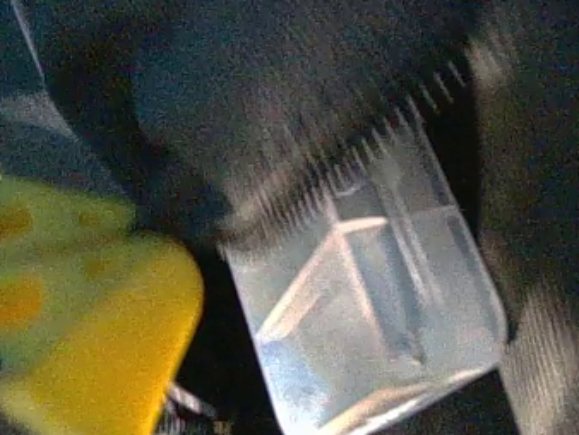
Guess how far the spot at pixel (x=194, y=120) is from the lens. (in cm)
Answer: 8.3 cm.
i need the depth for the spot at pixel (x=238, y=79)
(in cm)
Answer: The camera is 7.5 cm from the spot at pixel (x=238, y=79).
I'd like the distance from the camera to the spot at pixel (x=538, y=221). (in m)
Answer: That's 0.086 m.
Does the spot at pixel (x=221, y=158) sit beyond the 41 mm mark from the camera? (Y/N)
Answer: Y.
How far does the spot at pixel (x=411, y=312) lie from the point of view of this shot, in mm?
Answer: 100 mm.
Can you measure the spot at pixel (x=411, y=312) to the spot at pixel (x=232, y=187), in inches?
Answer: Roughly 1.4 in in a straight line.
